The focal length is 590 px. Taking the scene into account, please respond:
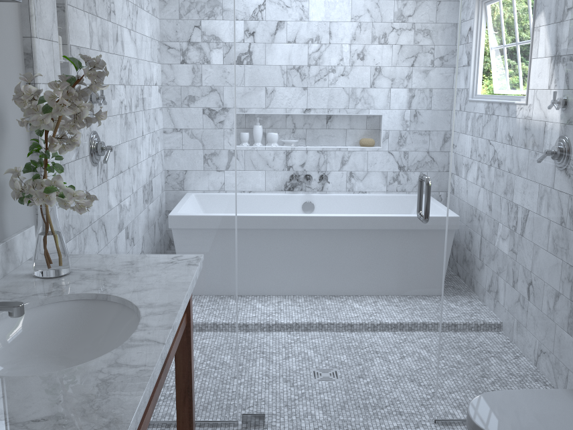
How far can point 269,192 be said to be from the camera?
245 inches

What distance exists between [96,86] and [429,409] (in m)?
3.42

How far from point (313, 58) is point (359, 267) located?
99.5 inches

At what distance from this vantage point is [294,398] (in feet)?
13.8

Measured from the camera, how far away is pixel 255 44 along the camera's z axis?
661cm

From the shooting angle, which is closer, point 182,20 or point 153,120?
point 153,120

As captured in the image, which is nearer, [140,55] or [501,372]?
[501,372]

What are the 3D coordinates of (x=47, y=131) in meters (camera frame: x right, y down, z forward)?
(-0.74, -0.26, 1.85)

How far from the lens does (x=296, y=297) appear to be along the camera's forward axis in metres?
5.29

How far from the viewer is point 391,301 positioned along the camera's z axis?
5.26 m

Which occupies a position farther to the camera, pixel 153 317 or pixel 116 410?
pixel 153 317

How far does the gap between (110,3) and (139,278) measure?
4.67 meters

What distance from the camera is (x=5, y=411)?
45.3 inches

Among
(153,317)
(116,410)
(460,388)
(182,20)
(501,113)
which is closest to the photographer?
(116,410)

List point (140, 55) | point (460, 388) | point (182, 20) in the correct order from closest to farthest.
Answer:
point (460, 388) < point (140, 55) < point (182, 20)

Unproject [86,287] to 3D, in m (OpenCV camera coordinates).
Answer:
(-0.62, 0.22, 1.86)

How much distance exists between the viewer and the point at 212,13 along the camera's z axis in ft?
22.1

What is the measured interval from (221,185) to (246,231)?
3.36 feet

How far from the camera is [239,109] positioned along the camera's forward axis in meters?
6.44

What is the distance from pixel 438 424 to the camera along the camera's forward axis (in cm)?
251

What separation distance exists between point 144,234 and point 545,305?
362cm

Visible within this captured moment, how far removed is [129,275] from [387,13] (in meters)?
5.58

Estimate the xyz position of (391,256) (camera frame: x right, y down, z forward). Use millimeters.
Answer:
(958, 380, 5390)
